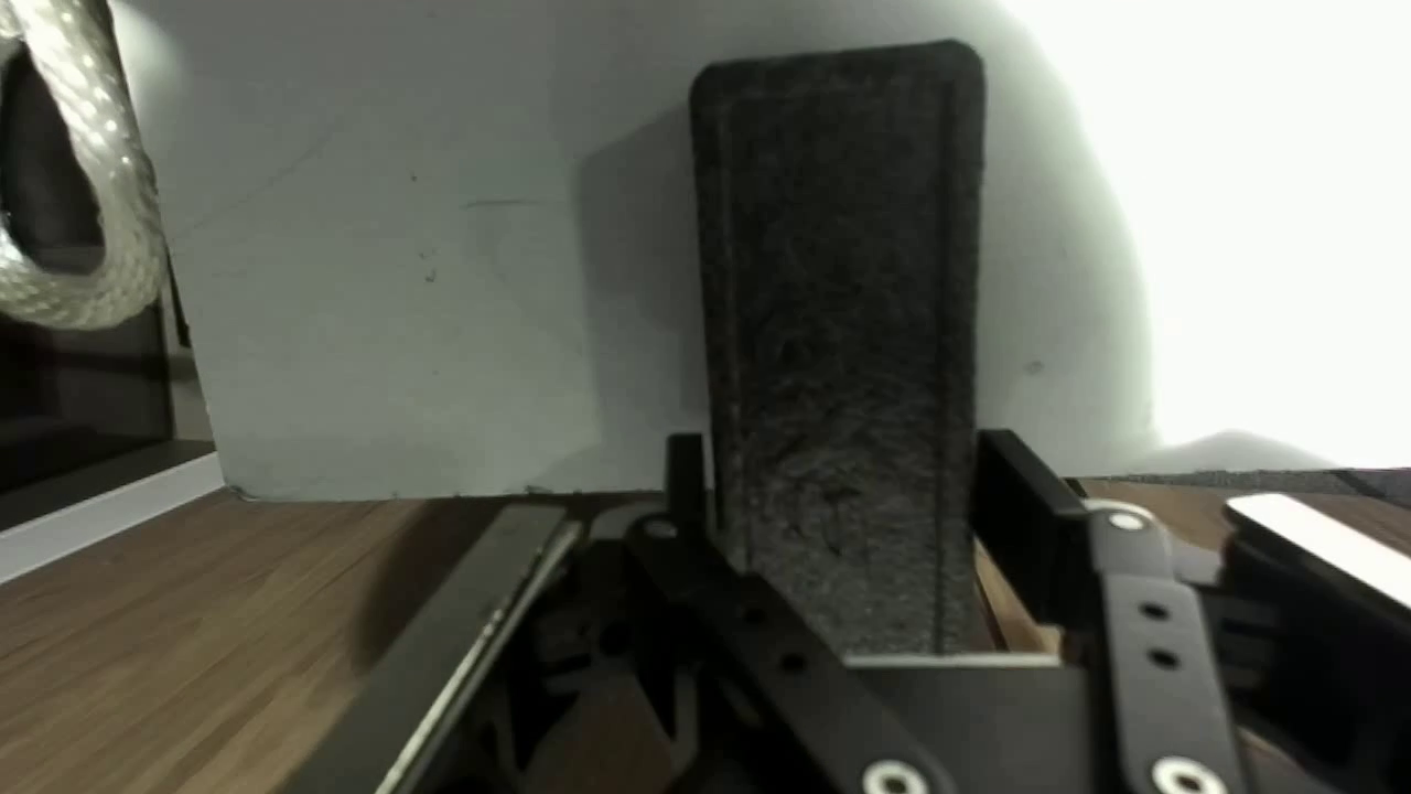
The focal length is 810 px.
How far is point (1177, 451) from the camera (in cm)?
17.0
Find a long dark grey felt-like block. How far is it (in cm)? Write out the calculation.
Position in the image: (835, 136)
Edge pixels: (707, 350), (973, 345)
Size in pixels = √((973 - 707)² + (350 - 345)²) = 266 px
Physical size ≈ 5.0 cm
Distance = focal length · physical size / size in pixels = 810 · 5.0 / 266 = 15.2 cm
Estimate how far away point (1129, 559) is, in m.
0.115
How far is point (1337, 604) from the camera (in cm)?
10.5
